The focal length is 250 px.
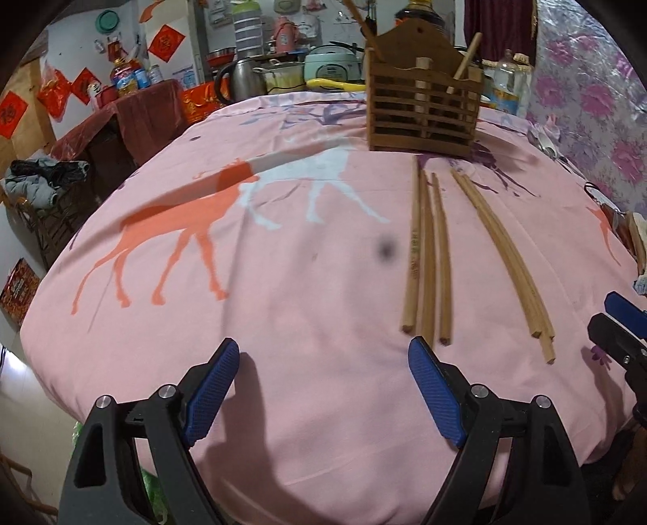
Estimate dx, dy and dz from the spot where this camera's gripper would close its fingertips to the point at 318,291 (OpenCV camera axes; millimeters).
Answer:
(-4, -25, 15)

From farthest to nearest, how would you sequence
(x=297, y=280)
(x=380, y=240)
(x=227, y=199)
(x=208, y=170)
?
(x=208, y=170)
(x=227, y=199)
(x=380, y=240)
(x=297, y=280)

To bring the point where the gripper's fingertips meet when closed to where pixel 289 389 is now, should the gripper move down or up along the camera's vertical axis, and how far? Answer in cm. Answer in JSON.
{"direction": "down", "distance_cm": 1.9}

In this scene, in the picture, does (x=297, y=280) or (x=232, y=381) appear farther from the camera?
(x=297, y=280)

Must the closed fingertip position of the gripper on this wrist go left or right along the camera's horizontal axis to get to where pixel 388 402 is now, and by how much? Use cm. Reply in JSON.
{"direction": "right", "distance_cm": 2.9}

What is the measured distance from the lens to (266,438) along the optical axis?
9.1cm

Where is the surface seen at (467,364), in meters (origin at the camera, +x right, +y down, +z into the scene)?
(0.075, 0.047, 0.109)

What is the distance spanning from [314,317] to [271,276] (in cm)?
4.1

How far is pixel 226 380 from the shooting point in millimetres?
95

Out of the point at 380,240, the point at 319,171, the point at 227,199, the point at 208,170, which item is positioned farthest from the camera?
the point at 208,170

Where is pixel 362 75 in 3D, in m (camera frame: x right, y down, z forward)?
(0.144, -0.772, 0.727)

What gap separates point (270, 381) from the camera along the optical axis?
11.1cm

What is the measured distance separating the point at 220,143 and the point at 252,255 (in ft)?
0.961

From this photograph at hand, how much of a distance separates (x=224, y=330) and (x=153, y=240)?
0.428 feet

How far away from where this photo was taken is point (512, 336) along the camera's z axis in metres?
0.116

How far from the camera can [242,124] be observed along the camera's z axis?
41.2 centimetres

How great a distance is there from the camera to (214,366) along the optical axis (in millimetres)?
86

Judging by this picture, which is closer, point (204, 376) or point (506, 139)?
point (204, 376)

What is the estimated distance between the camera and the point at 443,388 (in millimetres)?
75

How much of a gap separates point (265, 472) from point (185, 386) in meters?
0.052

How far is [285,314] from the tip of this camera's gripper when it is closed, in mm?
26

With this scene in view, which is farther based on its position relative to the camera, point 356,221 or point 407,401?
point 356,221

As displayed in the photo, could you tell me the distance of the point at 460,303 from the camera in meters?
0.135

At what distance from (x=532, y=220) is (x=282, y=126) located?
1.282 ft

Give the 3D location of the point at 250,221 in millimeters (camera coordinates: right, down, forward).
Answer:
(-61, -44, 194)

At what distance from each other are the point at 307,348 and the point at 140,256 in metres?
0.171

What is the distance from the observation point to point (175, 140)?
422mm
